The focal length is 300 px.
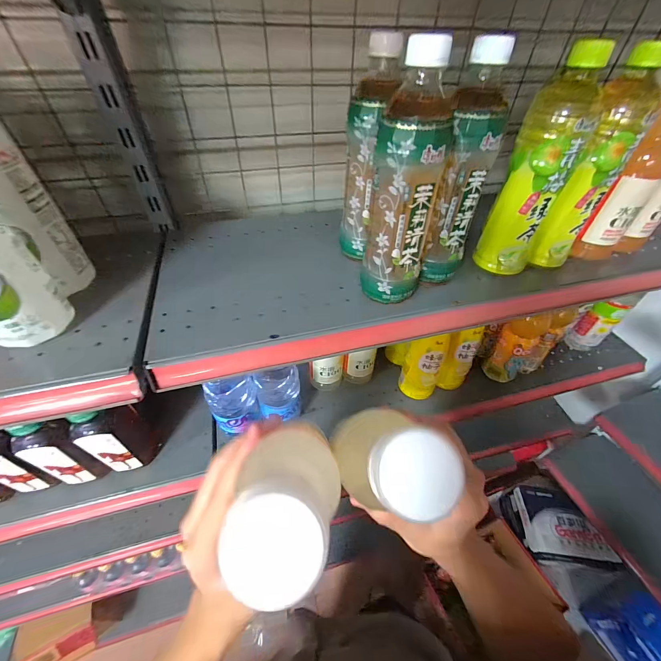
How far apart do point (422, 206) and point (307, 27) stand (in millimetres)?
286

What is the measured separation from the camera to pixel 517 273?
1.297 ft

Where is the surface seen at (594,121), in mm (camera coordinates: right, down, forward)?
(238, -188, 274)

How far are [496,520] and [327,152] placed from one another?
58.20 inches

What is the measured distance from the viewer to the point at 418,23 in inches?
15.27

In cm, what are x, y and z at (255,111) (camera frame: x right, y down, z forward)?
(-9.9, -29.1, 40.4)

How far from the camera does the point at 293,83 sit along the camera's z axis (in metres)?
0.394

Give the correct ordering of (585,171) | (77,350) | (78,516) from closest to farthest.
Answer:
(77,350), (585,171), (78,516)

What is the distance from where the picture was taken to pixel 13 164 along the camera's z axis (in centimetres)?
26.5

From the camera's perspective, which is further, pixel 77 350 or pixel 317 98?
pixel 317 98

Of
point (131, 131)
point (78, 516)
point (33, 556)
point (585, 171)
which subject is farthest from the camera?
point (33, 556)

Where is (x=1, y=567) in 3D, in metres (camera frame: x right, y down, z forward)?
(-1.181, 0.849, 1.091)

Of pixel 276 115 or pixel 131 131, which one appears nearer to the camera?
pixel 131 131

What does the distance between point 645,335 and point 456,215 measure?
1132 millimetres

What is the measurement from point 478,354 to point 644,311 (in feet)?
2.618

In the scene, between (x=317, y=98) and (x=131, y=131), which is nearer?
(x=131, y=131)

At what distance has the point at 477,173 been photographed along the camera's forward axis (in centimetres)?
28.6

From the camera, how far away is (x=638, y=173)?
356 mm

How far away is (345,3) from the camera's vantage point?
35.8cm

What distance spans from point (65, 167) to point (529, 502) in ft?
5.409

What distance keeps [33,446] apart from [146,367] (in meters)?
0.271

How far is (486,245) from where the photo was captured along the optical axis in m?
0.380

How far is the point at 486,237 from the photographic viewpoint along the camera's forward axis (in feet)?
1.253
